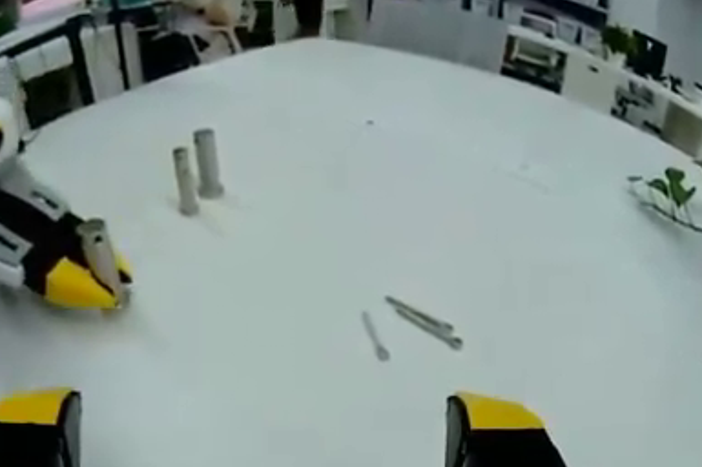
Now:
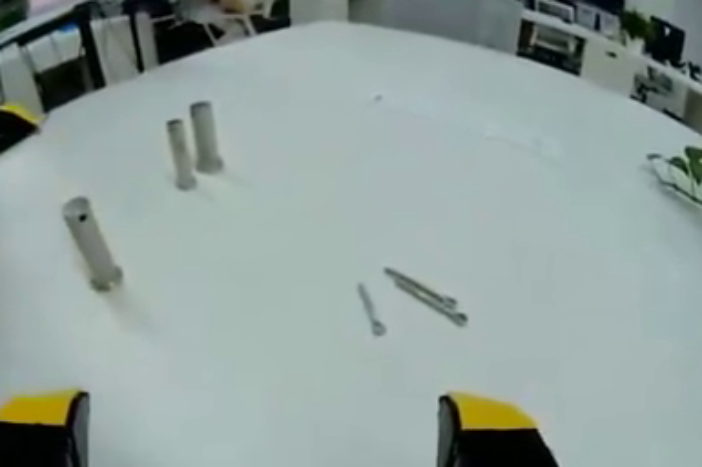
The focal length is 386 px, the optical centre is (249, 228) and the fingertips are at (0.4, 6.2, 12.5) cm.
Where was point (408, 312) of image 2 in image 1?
[408, 338]
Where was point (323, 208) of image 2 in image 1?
[323, 237]
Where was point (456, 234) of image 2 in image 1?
[450, 261]
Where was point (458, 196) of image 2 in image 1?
[451, 223]
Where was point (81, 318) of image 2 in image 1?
[90, 339]
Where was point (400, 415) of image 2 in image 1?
[403, 433]
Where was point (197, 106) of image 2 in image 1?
[200, 133]
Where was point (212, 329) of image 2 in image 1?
[223, 354]
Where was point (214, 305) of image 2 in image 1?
[224, 331]
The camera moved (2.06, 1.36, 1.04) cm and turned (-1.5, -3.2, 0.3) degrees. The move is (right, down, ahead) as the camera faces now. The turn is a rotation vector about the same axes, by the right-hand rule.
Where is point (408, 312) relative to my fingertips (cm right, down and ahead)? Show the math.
In image 1: (408, 338)
Lens distortion: too large to triangulate
Estimated depth: about 20.9 cm
Right of the camera: about 9.3 cm
Down from the camera: about 4.9 cm
Offset = (right, down, depth) - fingertips = (9.3, 4.9, 20.9) - (0.4, 6.2, 12.5) = (8.9, -1.3, 8.4) cm
Would closing now pinch that exact spot? no
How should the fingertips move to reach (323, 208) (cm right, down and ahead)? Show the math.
In image 1: (323, 237)
Lens distortion: small
Corrected for the turn = (323, 237) rotated by (1.5, 3.2, -0.3) degrees = (346, 226)
Disparity in x = 346 - 323 = 23 px
Pixels from centre = 346 - 249 = 97 px
Depth = (focal length * move right - pixels from centre * move ahead) / disparity = (386 * 2.06 - 97 * 1.04) / 23 = (795.16 - 100.88) / 23 = 694.28 / 23 = 30.2 cm
Right of the camera = (x - centre x) * depth / focal length = (323 - 249) * 30.2 / 386 = 5.8 cm
Down from the camera = (y - centre y) * depth / focal length = (208 - 228) * 30.2 / 386 = -1.6 cm
Offset = (right, down, depth) - fingertips = (5.8, -1.6, 30.2) - (0.4, 6.2, 12.5) = (5.4, -7.8, 17.7) cm
Would closing now pinch that exact spot? no
